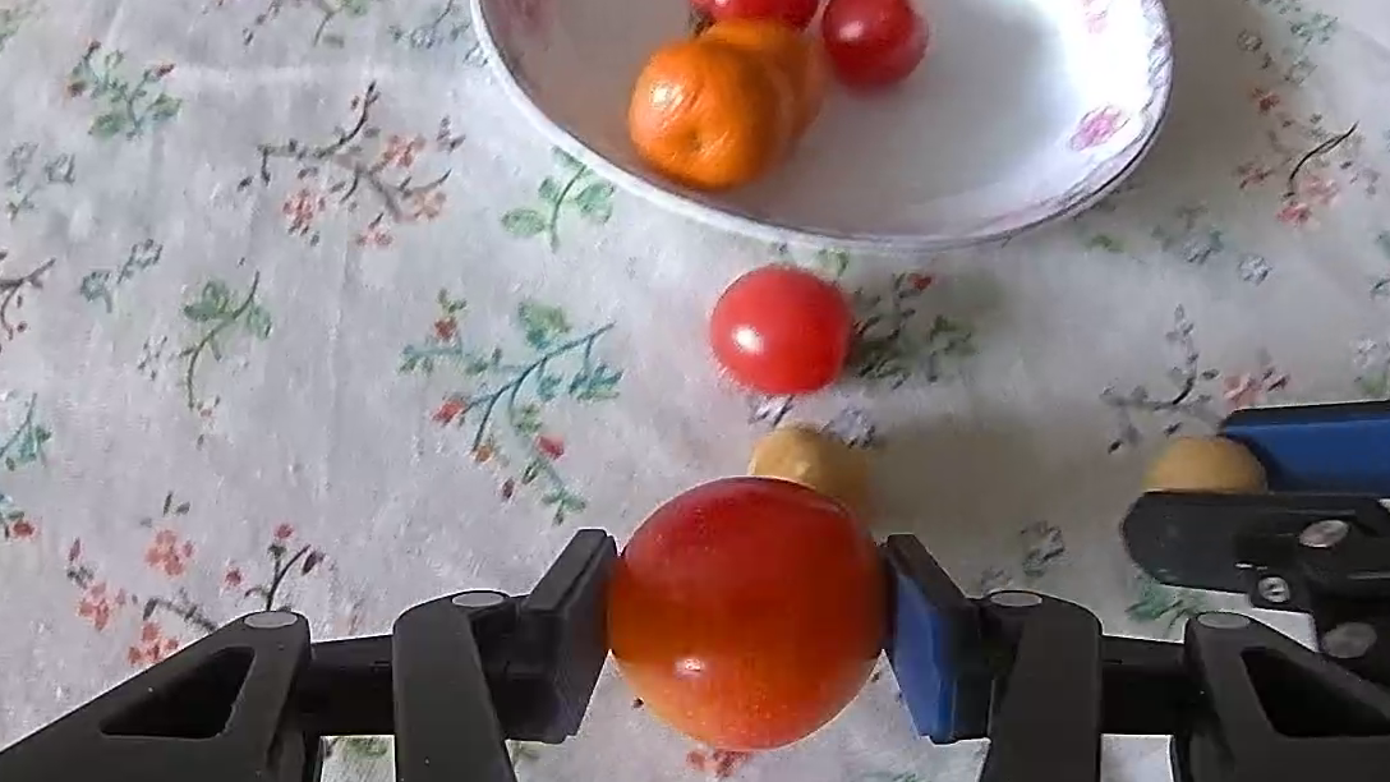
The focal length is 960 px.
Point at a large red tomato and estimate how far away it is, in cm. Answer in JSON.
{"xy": [748, 612], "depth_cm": 12.3}
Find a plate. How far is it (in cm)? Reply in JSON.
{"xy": [1122, 114], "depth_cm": 21.9}
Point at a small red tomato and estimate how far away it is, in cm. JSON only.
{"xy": [779, 329], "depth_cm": 19.0}
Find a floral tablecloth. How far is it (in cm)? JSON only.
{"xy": [119, 267], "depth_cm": 19.7}
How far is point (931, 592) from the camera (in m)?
0.117
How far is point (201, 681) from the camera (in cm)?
7.7
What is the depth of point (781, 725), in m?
0.124
